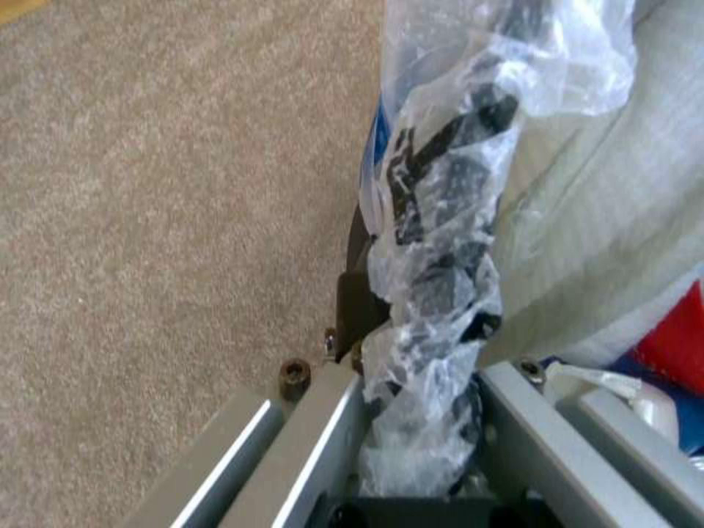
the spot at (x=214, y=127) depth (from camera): 40 cm
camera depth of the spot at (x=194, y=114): 40 cm
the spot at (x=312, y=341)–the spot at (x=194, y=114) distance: 24 cm
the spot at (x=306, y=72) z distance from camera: 43 cm
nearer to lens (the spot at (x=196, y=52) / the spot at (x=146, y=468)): the spot at (x=146, y=468)
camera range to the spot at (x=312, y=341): 38 cm
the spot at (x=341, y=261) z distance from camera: 40 cm
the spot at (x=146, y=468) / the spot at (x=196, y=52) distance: 35 cm
